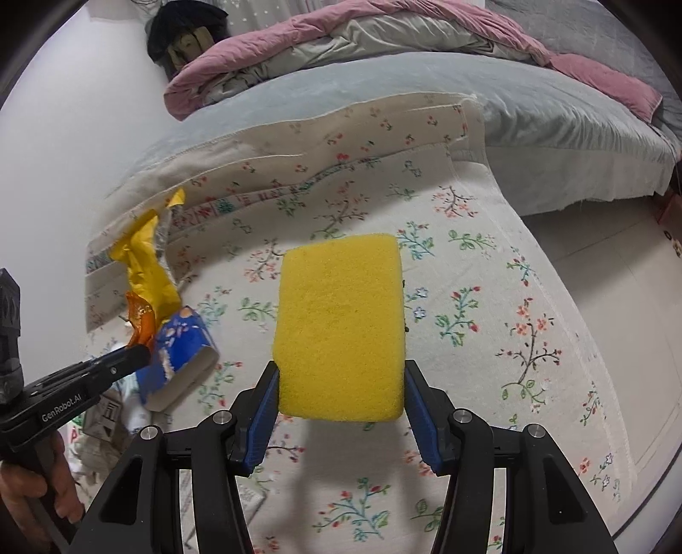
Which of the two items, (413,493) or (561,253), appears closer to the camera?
(413,493)

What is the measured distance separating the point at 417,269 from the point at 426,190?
0.109 metres

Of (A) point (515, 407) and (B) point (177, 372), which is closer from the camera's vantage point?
(A) point (515, 407)

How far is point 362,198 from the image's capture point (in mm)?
268

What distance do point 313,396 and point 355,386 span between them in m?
0.018

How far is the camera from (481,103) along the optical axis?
0.215 m

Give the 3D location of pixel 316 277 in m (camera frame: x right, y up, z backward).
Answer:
(-0.012, 0.011, -0.120)

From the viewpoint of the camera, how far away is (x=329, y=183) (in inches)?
10.14

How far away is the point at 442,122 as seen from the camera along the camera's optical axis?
219 millimetres

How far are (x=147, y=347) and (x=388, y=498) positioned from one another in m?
0.208

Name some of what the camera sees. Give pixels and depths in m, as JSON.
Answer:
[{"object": "yellow sponge", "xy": [339, 328], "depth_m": 0.109}]

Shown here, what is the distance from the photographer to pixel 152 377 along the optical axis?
179 millimetres

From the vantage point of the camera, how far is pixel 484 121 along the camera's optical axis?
0.733ft

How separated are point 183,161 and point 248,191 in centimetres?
8.3

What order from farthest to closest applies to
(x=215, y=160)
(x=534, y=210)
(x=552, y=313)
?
(x=534, y=210)
(x=215, y=160)
(x=552, y=313)

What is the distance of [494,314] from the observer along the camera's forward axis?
173 millimetres

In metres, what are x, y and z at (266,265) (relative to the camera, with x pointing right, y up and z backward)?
(-0.073, 0.034, -0.247)

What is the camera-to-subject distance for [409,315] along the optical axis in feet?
0.621
